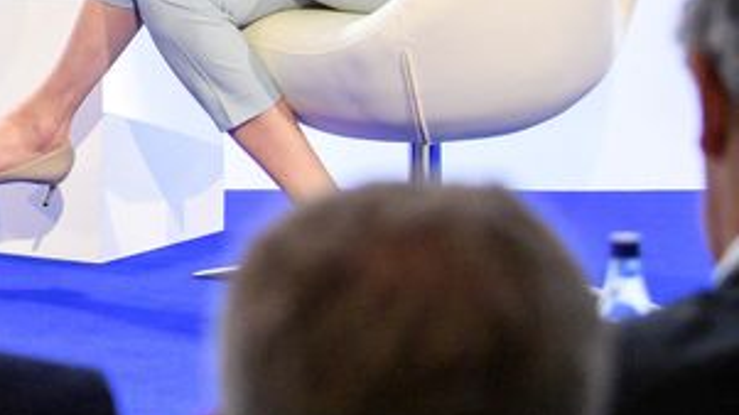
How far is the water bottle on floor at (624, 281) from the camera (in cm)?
493.0
